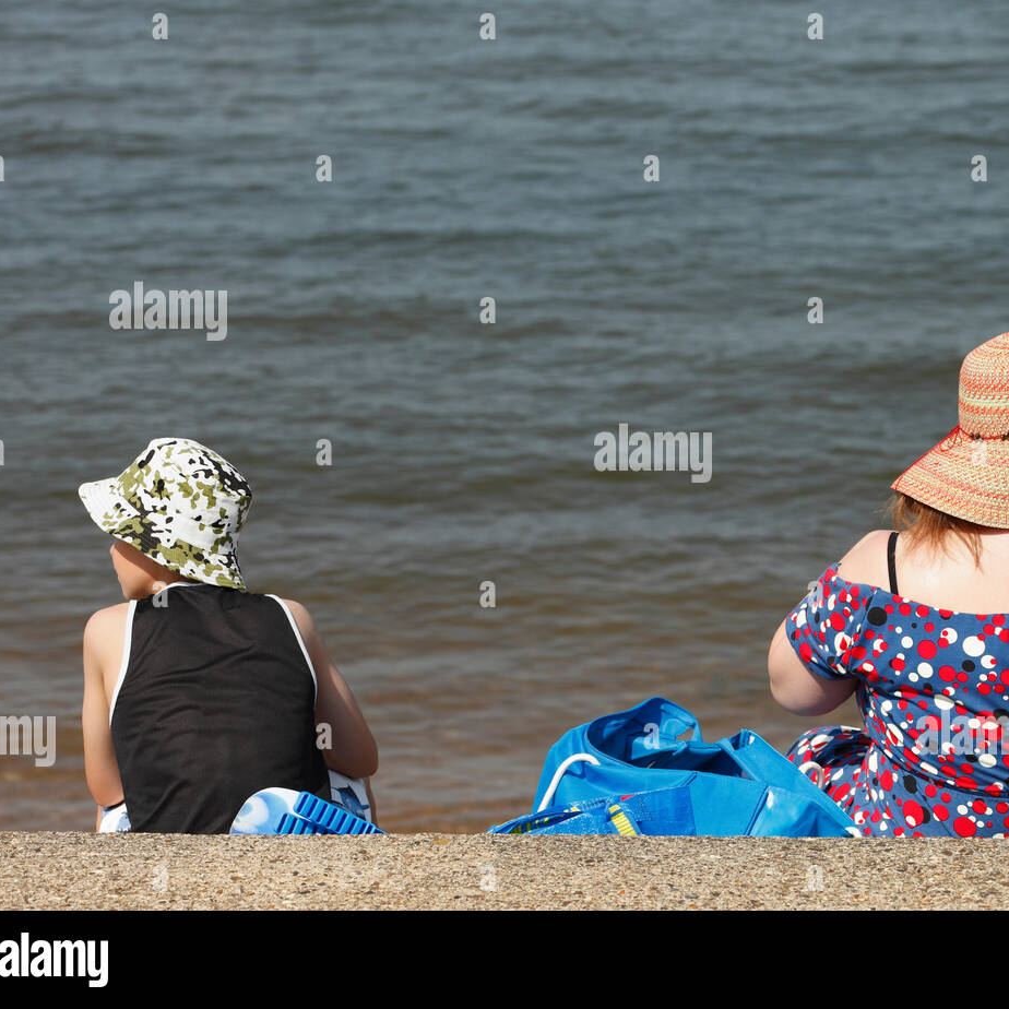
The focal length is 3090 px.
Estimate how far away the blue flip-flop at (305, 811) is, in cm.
489.1
